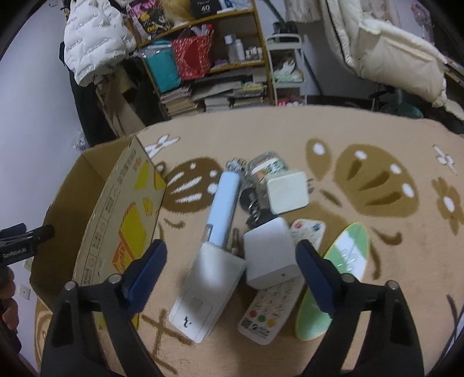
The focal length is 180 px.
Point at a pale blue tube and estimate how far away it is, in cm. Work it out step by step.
Location: (224, 207)
Edges: (211, 205), (234, 211)
Apparent size = sqrt((234 - 211)^2 + (211 - 205)^2) = 24 px
True size: about 3.0 cm
Distance from the camera = focal length * true size / apparent size = 180 * 3.0 / 24 = 22.5 cm
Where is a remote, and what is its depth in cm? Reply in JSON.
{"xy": [265, 314], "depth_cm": 14.5}
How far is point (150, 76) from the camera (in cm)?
83.5
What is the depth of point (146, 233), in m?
0.225
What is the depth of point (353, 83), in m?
0.924
